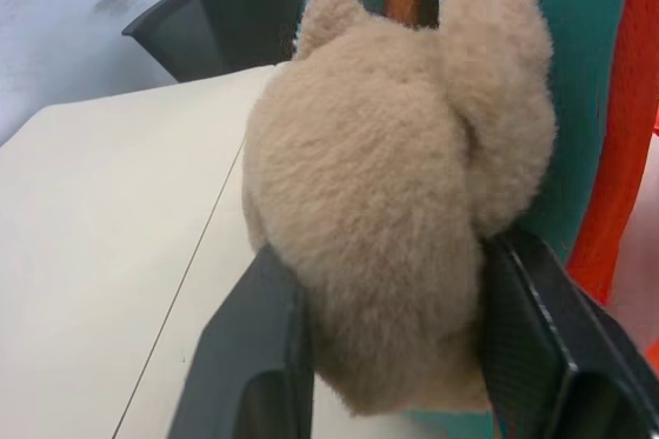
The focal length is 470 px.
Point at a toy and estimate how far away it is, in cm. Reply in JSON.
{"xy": [394, 263], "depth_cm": 6.9}
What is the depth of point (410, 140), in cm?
7.1
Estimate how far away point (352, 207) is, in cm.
6.9
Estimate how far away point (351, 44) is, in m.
0.087
